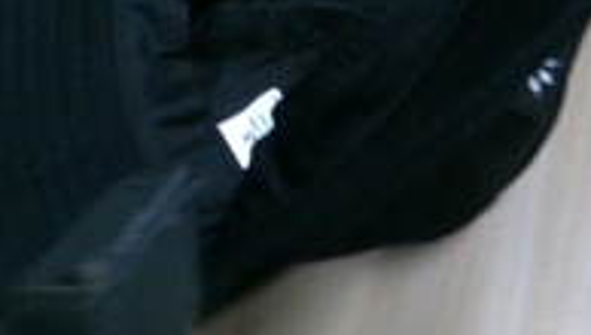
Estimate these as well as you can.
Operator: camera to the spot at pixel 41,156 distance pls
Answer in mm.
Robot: 255 mm.
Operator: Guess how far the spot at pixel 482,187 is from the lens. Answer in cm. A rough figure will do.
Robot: 22 cm.
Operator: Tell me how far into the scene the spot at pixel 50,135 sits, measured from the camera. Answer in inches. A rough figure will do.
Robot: 10 in.
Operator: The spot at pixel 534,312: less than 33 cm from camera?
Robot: Yes.
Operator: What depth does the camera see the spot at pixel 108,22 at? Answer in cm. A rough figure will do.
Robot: 27 cm.
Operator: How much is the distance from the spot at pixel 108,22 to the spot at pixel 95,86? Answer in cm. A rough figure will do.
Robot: 3 cm.
